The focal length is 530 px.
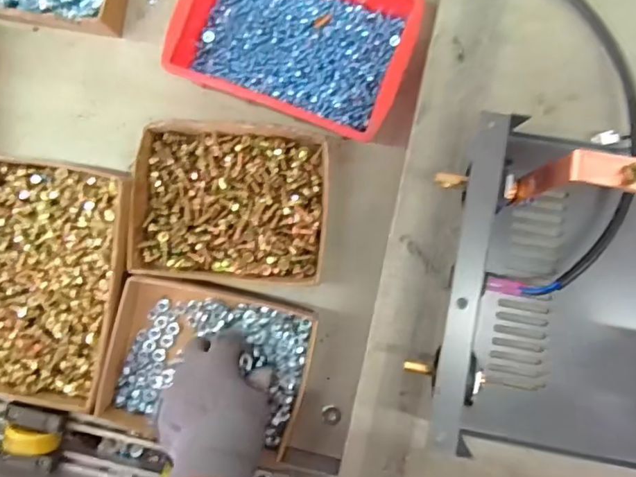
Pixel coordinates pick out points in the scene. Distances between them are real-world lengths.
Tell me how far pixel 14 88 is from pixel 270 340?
14.33 inches

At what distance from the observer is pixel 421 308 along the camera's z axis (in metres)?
0.42

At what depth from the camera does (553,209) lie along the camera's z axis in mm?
417

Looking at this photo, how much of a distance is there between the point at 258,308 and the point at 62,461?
22.9 cm

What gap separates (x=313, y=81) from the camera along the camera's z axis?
0.48 m

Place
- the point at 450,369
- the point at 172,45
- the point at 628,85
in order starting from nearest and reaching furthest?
the point at 450,369 → the point at 628,85 → the point at 172,45

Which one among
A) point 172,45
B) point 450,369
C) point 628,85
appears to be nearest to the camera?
point 450,369

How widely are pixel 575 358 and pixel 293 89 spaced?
0.36m

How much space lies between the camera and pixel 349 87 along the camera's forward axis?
479 millimetres

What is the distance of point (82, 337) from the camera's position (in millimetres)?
484

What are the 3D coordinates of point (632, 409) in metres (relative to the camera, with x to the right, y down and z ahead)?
(0.261, 0.142, 0.453)

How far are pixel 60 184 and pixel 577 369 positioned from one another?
0.50m

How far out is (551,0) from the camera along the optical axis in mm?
414

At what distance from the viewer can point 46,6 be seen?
0.47 m

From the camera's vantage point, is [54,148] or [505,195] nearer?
[505,195]

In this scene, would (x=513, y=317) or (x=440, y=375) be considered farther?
(x=513, y=317)

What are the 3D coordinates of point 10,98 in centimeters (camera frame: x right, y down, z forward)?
(-31.5, -14.4, 52.5)

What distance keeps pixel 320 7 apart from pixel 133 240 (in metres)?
0.28

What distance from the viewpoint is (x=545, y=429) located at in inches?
19.39

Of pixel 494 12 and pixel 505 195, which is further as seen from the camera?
pixel 494 12

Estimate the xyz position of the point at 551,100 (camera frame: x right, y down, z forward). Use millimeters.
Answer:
(182, -108, 415)

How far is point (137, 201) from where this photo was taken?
0.48 m

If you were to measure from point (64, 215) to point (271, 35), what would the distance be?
0.832 ft
